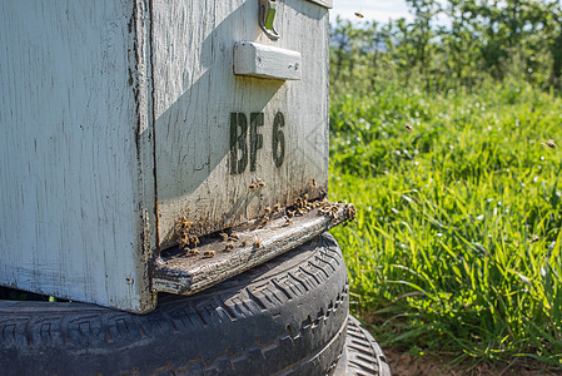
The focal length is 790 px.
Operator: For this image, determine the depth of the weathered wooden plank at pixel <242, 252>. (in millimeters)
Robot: About 1215 millimeters.
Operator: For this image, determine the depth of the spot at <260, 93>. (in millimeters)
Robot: About 1345 millimeters.
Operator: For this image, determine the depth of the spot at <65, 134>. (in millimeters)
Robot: About 1166 millimeters.
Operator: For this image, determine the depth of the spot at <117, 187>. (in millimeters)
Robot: About 1131 millimeters.
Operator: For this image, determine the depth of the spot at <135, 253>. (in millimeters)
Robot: About 1130 millimeters.
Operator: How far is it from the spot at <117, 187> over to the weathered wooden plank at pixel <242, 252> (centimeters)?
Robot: 21.9 centimeters or so.
